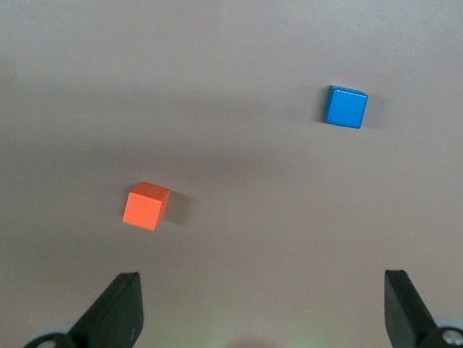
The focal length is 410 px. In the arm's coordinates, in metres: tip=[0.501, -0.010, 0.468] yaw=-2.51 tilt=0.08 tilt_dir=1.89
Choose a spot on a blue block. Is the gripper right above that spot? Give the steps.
Blue block: at (346, 107)
Where the gripper would land: (288, 106)
Error right in the picture ≈ 0.083 m
Error up in the picture ≈ 0.004 m
Picture right, in the arm's axes = (cos(yaw), sin(yaw)) = (cos(-2.51), sin(-2.51)) = (-0.807, -0.590)
Picture up, in the arm's axes = (-sin(yaw), cos(yaw)) = (0.590, -0.807)
Move = error right × picture right + error up × picture up = 0.083 × (-0.807, -0.590) + 0.004 × (0.590, -0.807) = (-0.065, -0.052) m
Target = tip + move = (0.501, -0.010) + (-0.065, -0.052) = (0.436, -0.062) m
Distance to move = √((-0.065)² + (-0.052)²) = 0.083 m
Lined up (within 0.02 m)? 0.083 ≥ 0.02, so no
